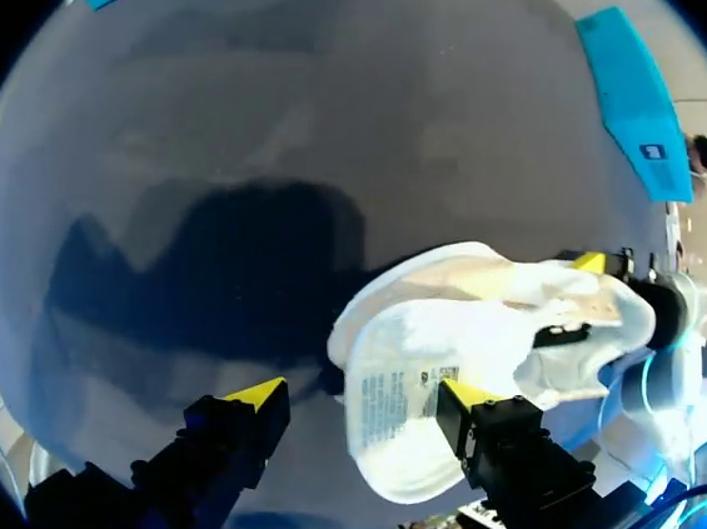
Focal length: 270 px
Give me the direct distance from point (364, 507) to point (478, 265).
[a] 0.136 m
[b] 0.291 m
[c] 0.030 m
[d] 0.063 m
[b] 0.291 m
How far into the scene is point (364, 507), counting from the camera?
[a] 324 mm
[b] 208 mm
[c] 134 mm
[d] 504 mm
[b] 208 mm
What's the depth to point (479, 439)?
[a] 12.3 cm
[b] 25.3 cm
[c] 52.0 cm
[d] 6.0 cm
[d] 6.0 cm
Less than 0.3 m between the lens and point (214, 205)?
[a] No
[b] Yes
[b] Yes
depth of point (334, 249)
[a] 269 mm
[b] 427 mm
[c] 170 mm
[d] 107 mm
[c] 170 mm
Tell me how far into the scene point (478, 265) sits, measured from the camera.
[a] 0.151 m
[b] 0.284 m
[a] 0.151 m
